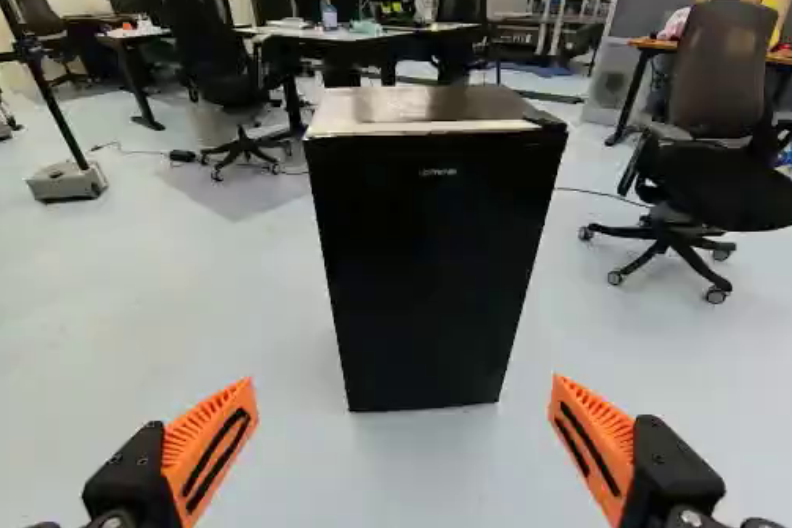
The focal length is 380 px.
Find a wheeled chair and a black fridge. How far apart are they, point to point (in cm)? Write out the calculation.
Wheeled chair: pixel (720, 202), depth ≈ 126.2 cm
Black fridge: pixel (436, 264), depth ≈ 80.0 cm
Difference across the image ≈ 104.0 cm
Depth difference = 126.2 - 80.0 = 46.2 cm
Distance = sqrt(difference across the image^2 + depth difference^2) = sqrt(104.0^2 + 46.2^2) = 113.8 cm
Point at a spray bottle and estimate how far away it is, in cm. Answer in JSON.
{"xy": [328, 10], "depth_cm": 215.7}
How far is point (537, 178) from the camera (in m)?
0.69
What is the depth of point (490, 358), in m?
1.01
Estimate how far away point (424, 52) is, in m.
2.36
